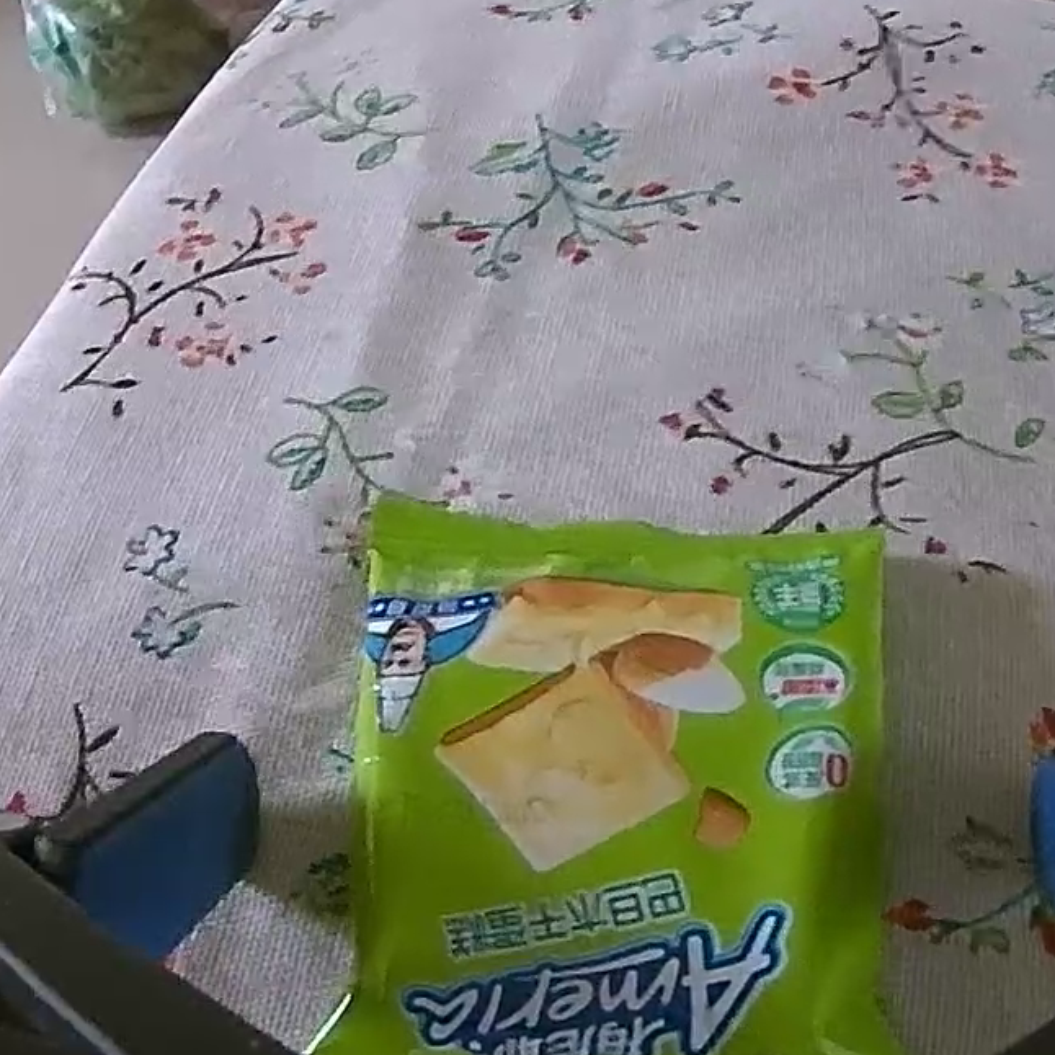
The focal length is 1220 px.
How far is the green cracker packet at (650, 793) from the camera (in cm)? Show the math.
Actual size ~ 6.1 cm
Opposite edges: (354, 799), (881, 790)
Size in the image = sqrt((881 - 354)**2 + (799 - 790)**2) = 527 px
Depth = focal length * actual size / size in the image = 1220 * 6.1 / 527 = 14.1 cm
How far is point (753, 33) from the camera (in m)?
0.246
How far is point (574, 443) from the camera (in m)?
0.181
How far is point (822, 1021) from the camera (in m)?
0.118
